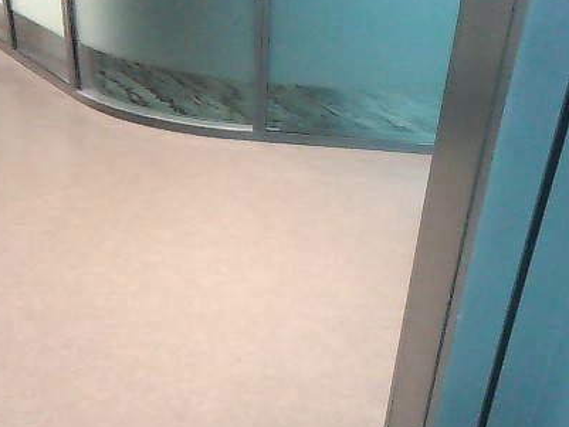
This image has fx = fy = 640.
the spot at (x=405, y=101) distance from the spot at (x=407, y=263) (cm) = 99
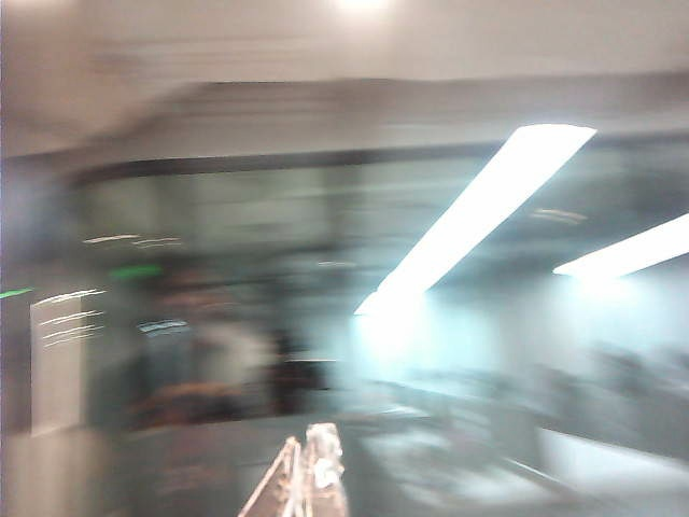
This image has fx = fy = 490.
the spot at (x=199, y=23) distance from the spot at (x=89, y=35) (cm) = 39
